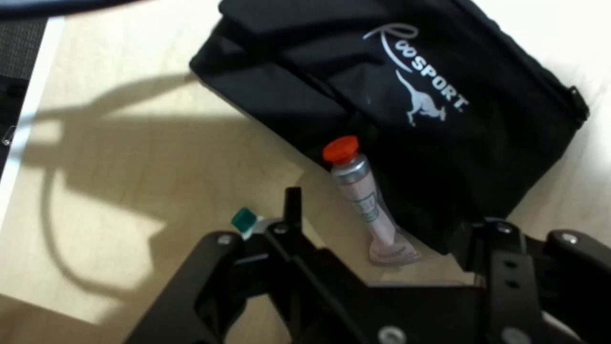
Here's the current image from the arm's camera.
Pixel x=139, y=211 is 0 centimeters above the work surface.
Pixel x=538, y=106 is 2 centimeters above the work surface.
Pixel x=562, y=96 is 2 centimeters above the work surface.
